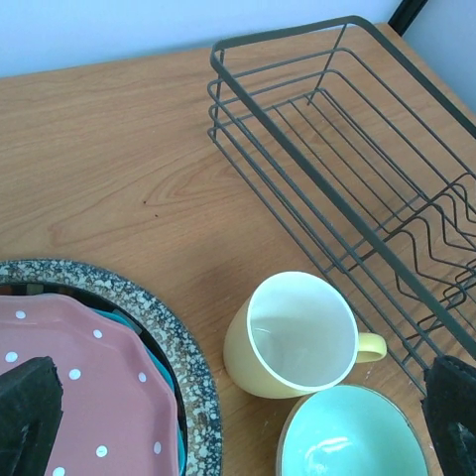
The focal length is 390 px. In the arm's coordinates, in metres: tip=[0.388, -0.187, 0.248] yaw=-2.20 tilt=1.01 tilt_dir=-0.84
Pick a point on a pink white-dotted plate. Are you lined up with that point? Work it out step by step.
Pink white-dotted plate: at (117, 426)
Where the gripper would land, going straight down: (152, 436)
Offset right in the picture ≈ -0.021 m
Offset up in the picture ≈ 0.006 m
Picture right, in the arm's axes = (cos(yaw), sin(yaw)) = (cos(-2.20), sin(-2.20)) = (-0.589, -0.808)
Picture up, in the arm's axes = (-sin(yaw), cos(yaw)) = (0.808, -0.589)
Move = offset right × picture right + offset up × picture up = -0.021 × (-0.589, -0.808) + 0.006 × (0.808, -0.589) = (0.017, 0.013) m
Target = tip + move = (0.388, -0.187) + (0.017, 0.013) = (0.405, -0.174) m
Length of the move = √(0.017² + 0.013²) = 0.021 m
Lined up (within 0.02 m)? 0.021 ≥ 0.02, so no
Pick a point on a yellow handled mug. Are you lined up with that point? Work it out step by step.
Yellow handled mug: at (294, 342)
Where the gripper would land, going straight down: (152, 436)
Offset right in the picture ≈ 0.116 m
Offset up in the picture ≈ 0.077 m
Picture right, in the arm's axes = (cos(yaw), sin(yaw)) = (cos(-2.20), sin(-2.20)) = (-0.589, -0.808)
Picture up, in the arm's axes = (-sin(yaw), cos(yaw)) = (0.808, -0.589)
Move = offset right × picture right + offset up × picture up = 0.116 × (-0.589, -0.808) + 0.077 × (0.808, -0.589) = (-0.006, -0.139) m
Target = tip + move = (0.388, -0.187) + (-0.006, -0.139) = (0.382, -0.326) m
Length of the move = √((-0.006)² + (-0.139)²) = 0.139 m
Lined up (within 0.02 m)? 0.139 ≥ 0.02, so no
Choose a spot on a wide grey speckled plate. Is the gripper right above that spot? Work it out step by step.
Wide grey speckled plate: at (181, 351)
Where the gripper would land, going straight down: (152, 436)
Offset right in the picture ≈ 0.022 m
Offset up in the picture ≈ 0.065 m
Picture right, in the arm's axes = (cos(yaw), sin(yaw)) = (cos(-2.20), sin(-2.20)) = (-0.589, -0.808)
Picture up, in the arm's axes = (-sin(yaw), cos(yaw)) = (0.808, -0.589)
Move = offset right × picture right + offset up × picture up = 0.022 × (-0.589, -0.808) + 0.065 × (0.808, -0.589) = (0.040, -0.056) m
Target = tip + move = (0.388, -0.187) + (0.040, -0.056) = (0.428, -0.243) m
Length of the move = √(0.040² + (-0.056)²) = 0.069 m
Lined up (within 0.02 m)? 0.069 ≥ 0.02, so no
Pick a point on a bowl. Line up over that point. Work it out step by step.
Bowl: at (342, 430)
Where the gripper would land, going straight down: (152, 436)
Offset right in the picture ≈ 0.152 m
Offset up in the picture ≈ 0.009 m
Picture right, in the arm's axes = (cos(yaw), sin(yaw)) = (cos(-2.20), sin(-2.20)) = (-0.589, -0.808)
Picture up, in the arm's axes = (-sin(yaw), cos(yaw)) = (0.808, -0.589)
Move = offset right × picture right + offset up × picture up = 0.152 × (-0.589, -0.808) + 0.009 × (0.808, -0.589) = (-0.082, -0.128) m
Target = tip + move = (0.388, -0.187) + (-0.082, -0.128) = (0.306, -0.315) m
Length of the move = √((-0.082)² + (-0.128)²) = 0.152 m
Lined up to begin with (within 0.02 m)? 0.152 ≥ 0.02, so no
